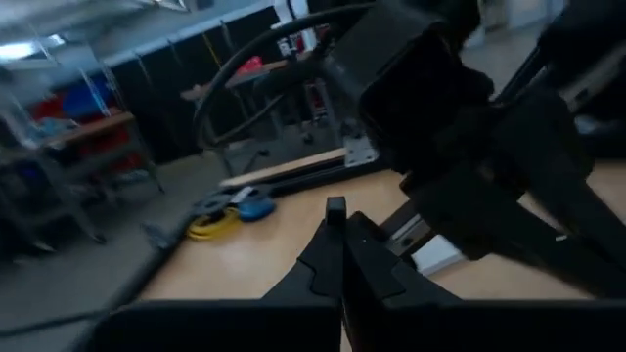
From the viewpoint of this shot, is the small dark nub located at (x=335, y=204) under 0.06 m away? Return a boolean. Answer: false
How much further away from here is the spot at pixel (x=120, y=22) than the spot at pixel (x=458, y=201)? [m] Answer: 3.9
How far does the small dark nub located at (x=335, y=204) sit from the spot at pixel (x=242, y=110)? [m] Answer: 3.8
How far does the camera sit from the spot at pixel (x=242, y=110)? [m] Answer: 3.7
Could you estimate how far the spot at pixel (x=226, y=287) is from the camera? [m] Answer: 0.4
